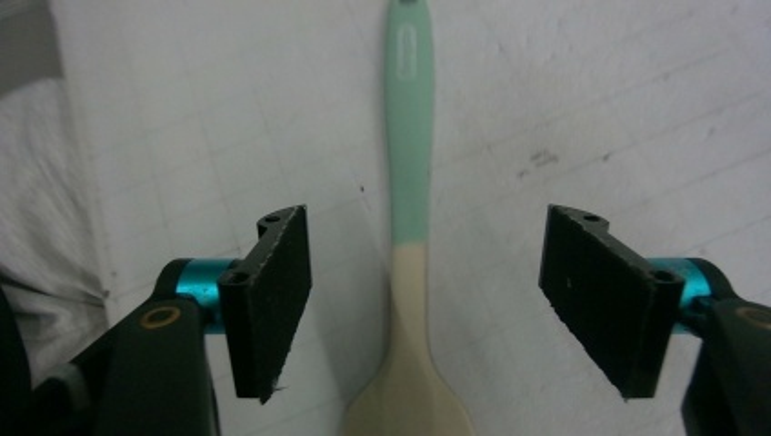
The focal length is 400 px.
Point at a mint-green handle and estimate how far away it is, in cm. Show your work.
Pixel: (408, 40)
Endpoints: (386, 121), (431, 121)
Size in pixels = 431 - 386 = 45 px
True size ≈ 1.7 cm
Distance = focal length * true size / size in pixels = 400 * 1.7 / 45 = 15.1 cm
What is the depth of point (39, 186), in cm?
22.6
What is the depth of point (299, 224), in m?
0.10
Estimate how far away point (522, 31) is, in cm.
15.4
